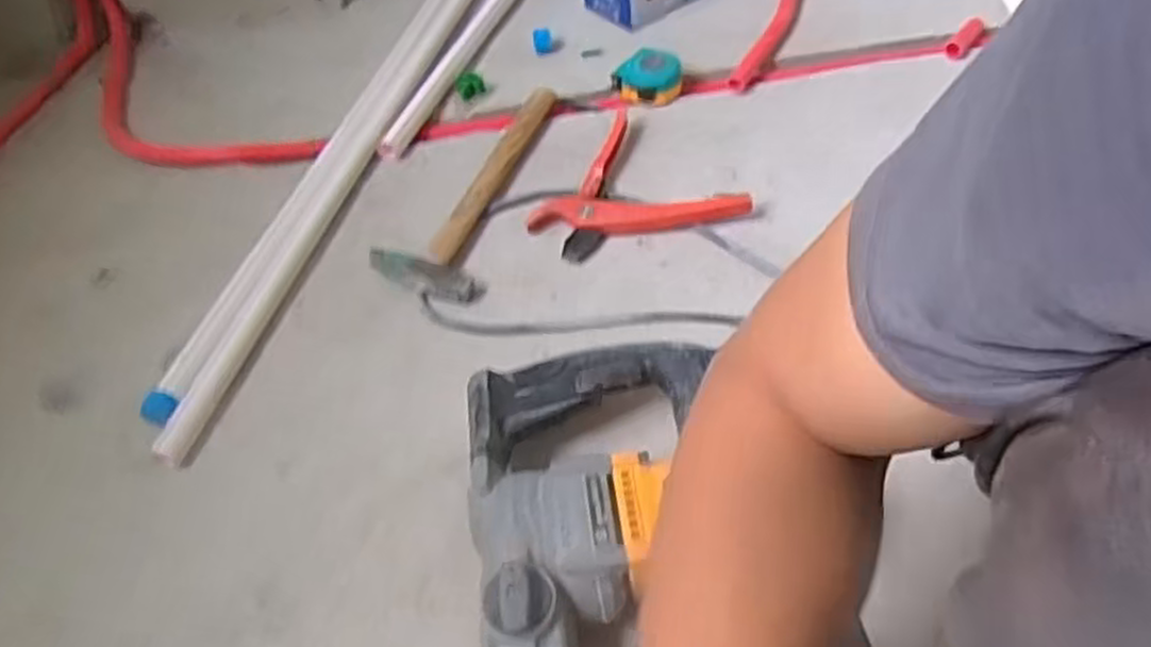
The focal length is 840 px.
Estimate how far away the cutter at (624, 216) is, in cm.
84.3
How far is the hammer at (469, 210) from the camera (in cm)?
88.1
